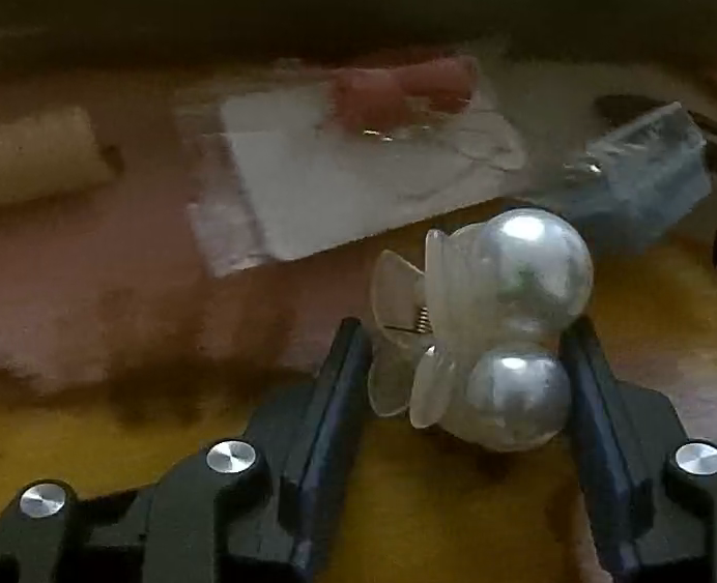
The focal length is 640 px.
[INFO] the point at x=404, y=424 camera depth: 4.9 inches
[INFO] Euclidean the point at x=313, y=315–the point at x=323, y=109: 1.8 inches
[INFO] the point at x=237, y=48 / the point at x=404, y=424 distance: 3.6 inches
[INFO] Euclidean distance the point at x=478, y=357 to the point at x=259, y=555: 2.0 inches
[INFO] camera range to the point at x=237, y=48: 5.5 inches
